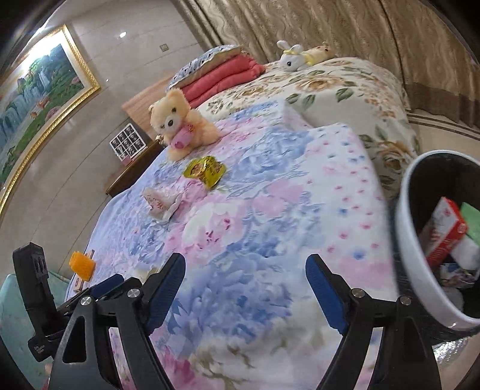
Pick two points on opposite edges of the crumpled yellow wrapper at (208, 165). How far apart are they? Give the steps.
Actual size ≈ 5.2 cm
Edge pixels: (198, 179), (214, 157)
Apparent size = √((214 − 198)² + (179 − 157)²) = 27 px
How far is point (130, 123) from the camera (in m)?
1.14
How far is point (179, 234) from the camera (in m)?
0.29
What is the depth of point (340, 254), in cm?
15.5
